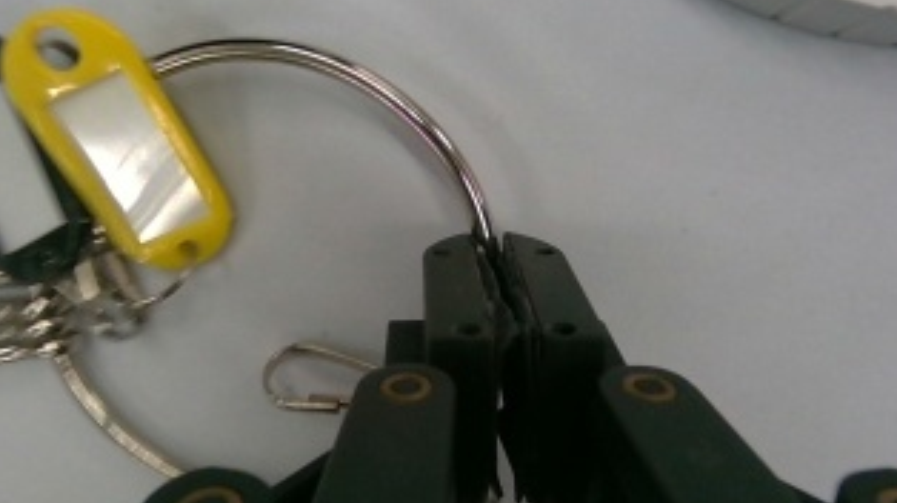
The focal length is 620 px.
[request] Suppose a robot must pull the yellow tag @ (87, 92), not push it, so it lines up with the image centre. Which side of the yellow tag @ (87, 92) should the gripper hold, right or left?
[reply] right
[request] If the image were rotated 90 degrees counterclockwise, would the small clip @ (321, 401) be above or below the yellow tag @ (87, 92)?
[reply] above
